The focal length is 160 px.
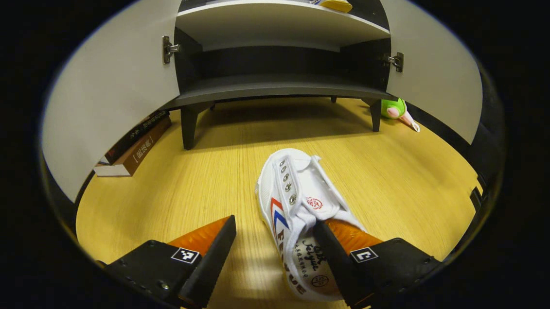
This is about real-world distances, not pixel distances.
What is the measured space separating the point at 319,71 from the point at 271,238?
0.528 m

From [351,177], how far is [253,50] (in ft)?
1.477

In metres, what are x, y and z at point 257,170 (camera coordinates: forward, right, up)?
(0.244, -0.029, -0.029)

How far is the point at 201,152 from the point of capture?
282mm

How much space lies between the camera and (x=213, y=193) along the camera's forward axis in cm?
20.5

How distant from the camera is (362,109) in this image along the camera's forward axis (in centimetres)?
46.6

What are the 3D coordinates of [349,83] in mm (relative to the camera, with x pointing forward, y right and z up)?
(293, 170, 186)

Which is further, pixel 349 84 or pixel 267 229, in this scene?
pixel 349 84

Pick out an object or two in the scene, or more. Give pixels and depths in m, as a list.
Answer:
- tabletop (202,189): 0.209 m
- white shoe (299,218): 0.117 m
- shoe cabinet (279,85): 0.234 m

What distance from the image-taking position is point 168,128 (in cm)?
37.8

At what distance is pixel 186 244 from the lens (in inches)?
3.26

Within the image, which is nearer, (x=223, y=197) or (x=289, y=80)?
(x=223, y=197)

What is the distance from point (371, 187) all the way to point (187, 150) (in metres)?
0.348

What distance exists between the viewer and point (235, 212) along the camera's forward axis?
0.181 metres

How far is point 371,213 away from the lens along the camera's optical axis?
0.536 feet

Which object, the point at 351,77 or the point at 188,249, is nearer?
the point at 188,249

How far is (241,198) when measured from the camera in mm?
198

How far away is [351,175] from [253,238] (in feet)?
0.580
